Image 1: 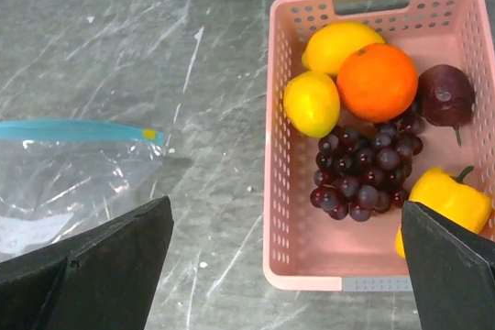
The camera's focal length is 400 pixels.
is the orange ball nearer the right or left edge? Right
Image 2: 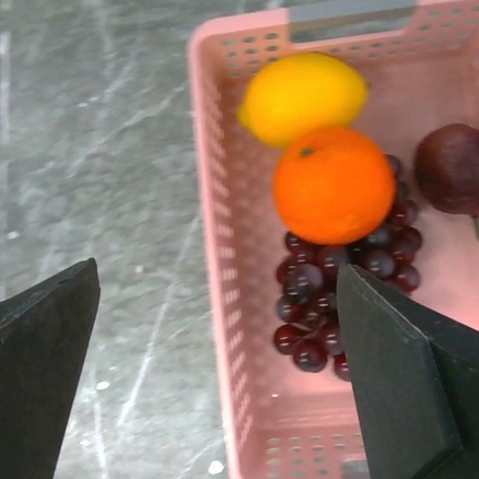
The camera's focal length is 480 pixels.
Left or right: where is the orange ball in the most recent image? Right
